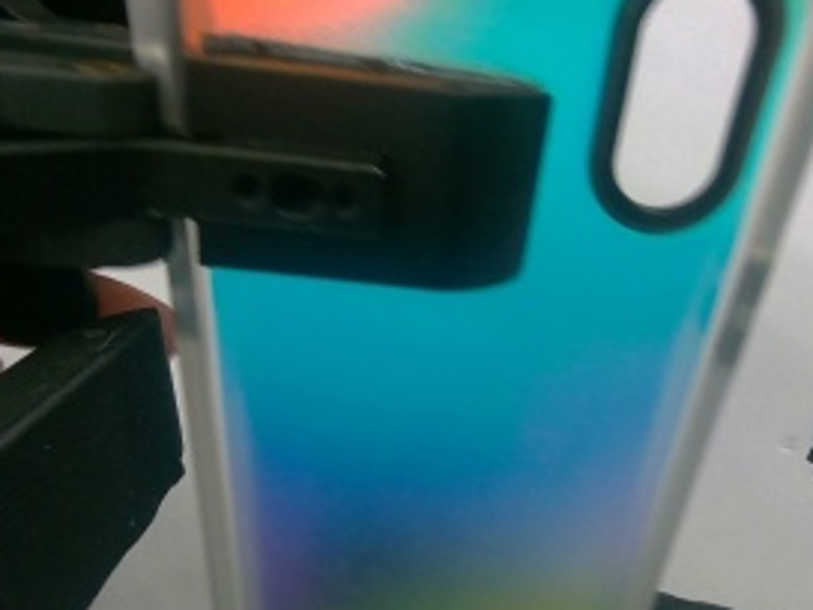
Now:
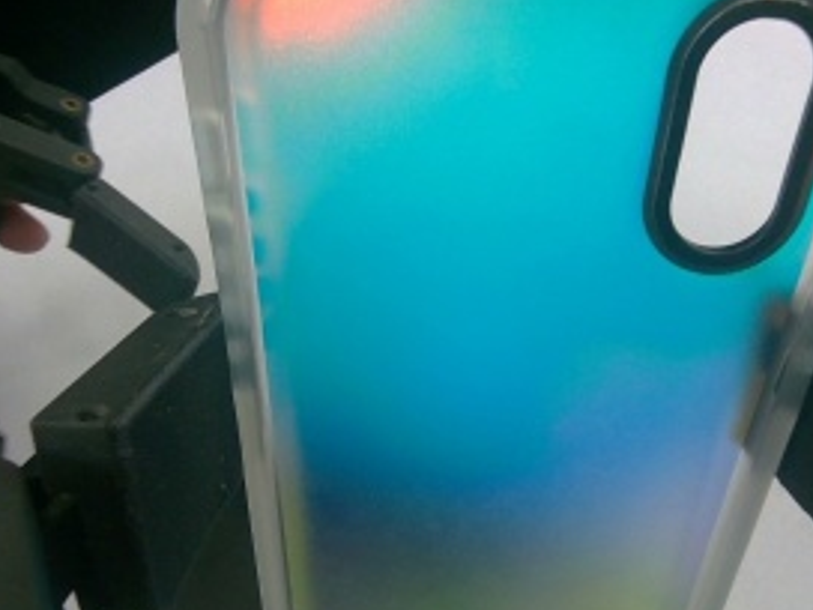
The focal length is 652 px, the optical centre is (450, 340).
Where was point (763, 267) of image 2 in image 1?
moved
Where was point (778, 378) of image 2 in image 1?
moved
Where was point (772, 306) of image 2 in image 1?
moved
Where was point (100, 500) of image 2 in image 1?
on the gripper
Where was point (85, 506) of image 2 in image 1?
on the gripper
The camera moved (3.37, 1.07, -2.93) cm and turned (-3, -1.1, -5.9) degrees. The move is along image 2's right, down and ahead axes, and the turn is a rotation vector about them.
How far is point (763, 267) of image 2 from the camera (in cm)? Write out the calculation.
Same point in image 1: it moved, so can't triangulate
Depth by eye ≈ 7.5 cm
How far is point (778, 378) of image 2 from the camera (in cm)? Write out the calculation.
Same point in image 1: it moved, so can't triangulate
Depth by eye ≈ 8.1 cm
